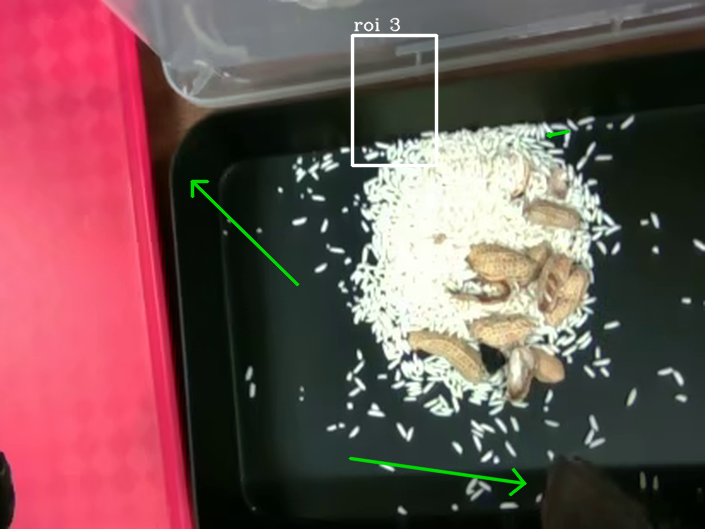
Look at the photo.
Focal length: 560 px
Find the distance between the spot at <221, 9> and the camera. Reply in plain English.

The distance between the lens and the spot at <221, 9> is 19.3 cm.

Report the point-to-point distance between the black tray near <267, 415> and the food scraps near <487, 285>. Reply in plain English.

Between the black tray near <267, 415> and the food scraps near <487, 285>, the distance is 11.2 cm.

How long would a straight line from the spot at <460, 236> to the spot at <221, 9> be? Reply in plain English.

The spot at <460, 236> and the spot at <221, 9> sit about 13.2 cm from each other.

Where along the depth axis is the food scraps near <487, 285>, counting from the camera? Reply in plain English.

The food scraps near <487, 285> appear at a camera distance of 24.3 cm.

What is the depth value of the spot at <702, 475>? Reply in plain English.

The camera sees the spot at <702, 475> at a depth of 24.4 cm.

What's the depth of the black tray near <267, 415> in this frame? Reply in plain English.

The camera sees the black tray near <267, 415> at a depth of 24.6 cm.

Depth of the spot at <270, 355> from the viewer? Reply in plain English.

In this image, the depth of the spot at <270, 355> is roughly 24.8 cm.

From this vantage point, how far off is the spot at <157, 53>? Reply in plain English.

The depth at the spot at <157, 53> is 23.6 cm.

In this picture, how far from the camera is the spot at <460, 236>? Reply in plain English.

The depth of the spot at <460, 236> is 24.6 cm.

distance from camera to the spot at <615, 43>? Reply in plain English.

The camera sees the spot at <615, 43> at a depth of 25.5 cm.

